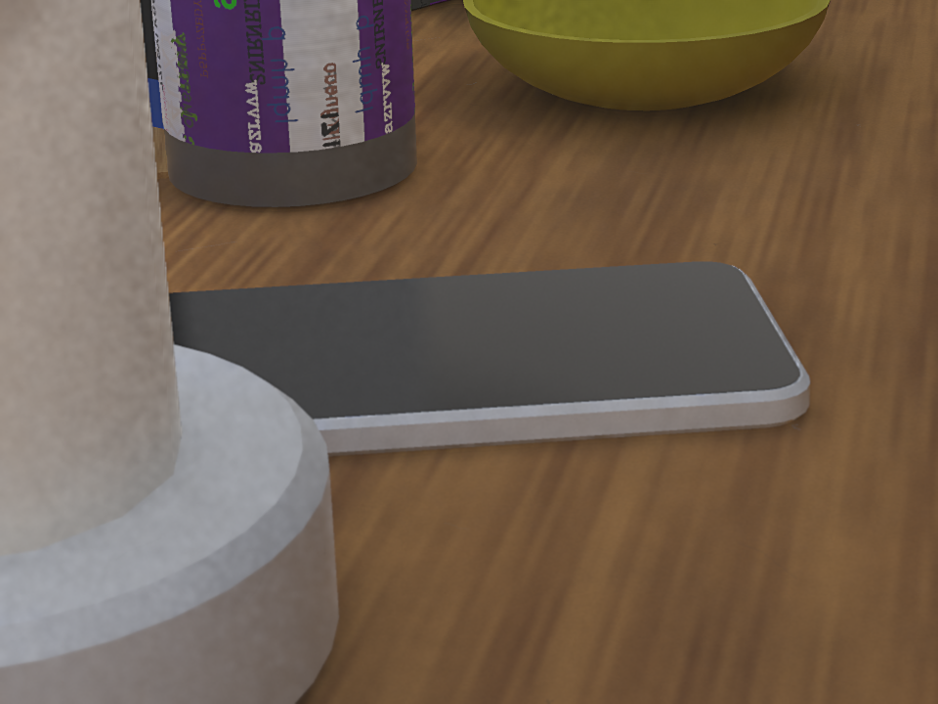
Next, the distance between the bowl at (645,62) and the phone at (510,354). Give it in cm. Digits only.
17.5
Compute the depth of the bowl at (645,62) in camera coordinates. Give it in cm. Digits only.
55.7
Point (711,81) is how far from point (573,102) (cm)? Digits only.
5.3
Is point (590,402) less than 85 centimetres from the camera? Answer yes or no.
yes
